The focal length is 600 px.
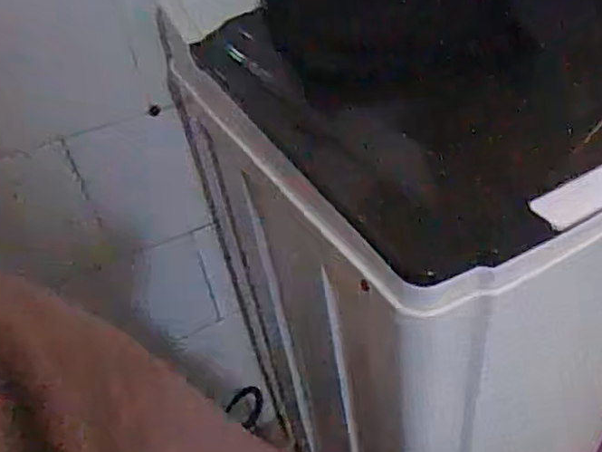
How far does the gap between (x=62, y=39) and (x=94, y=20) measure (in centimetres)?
3.1

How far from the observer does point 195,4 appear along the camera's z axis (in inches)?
18.85

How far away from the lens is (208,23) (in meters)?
0.492

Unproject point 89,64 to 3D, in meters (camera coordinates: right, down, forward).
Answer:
(-0.162, -0.133, 0.532)

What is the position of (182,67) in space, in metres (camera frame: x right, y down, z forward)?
(-0.093, -0.135, 0.534)

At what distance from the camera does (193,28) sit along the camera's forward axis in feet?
1.627

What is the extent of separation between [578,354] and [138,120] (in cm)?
49.0

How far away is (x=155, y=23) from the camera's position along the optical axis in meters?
0.496

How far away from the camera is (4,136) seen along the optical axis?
22.07 inches

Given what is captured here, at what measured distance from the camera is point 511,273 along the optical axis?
0.311m

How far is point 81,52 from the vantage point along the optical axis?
52.1 cm

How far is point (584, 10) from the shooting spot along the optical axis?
0.494 metres

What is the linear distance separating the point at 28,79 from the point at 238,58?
0.160m

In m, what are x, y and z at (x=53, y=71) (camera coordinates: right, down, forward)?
(-0.188, -0.126, 0.533)

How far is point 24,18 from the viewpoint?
0.494 m
